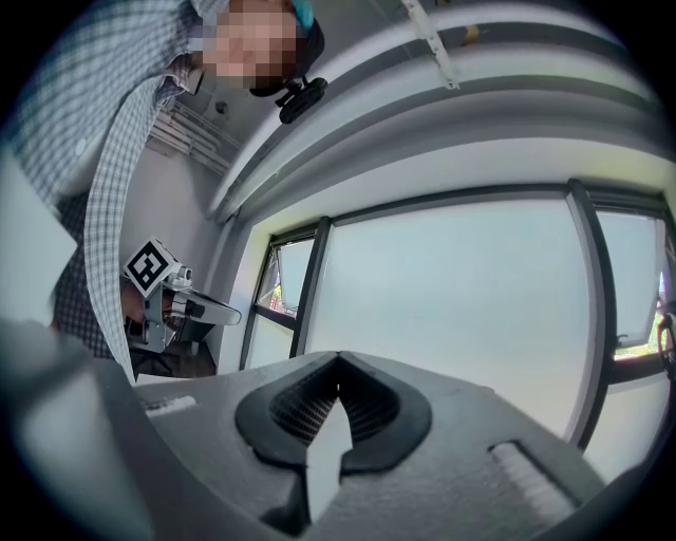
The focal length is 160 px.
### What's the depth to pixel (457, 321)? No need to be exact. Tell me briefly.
In camera coordinates, pixel (457, 321) has a depth of 62cm.

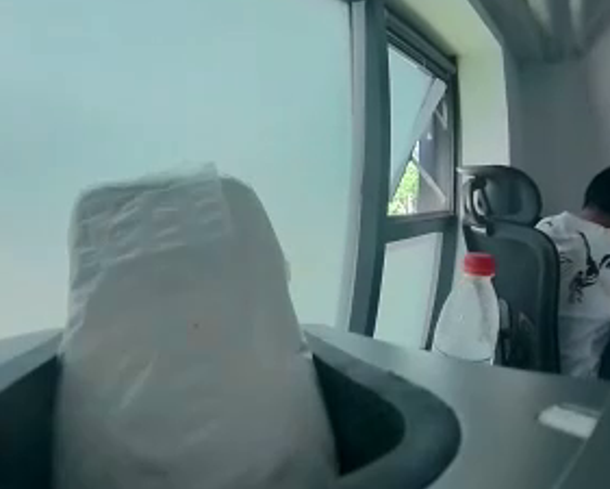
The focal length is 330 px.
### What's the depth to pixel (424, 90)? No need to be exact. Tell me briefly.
In camera coordinates, pixel (424, 90) has a depth of 178cm.

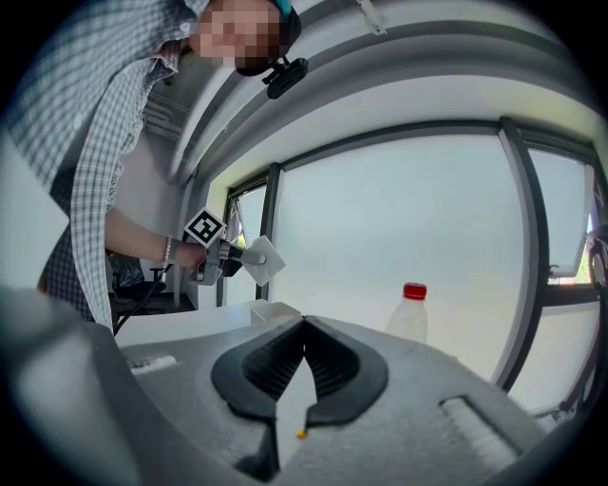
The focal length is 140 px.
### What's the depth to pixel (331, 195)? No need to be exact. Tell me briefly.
In camera coordinates, pixel (331, 195) has a depth of 92cm.

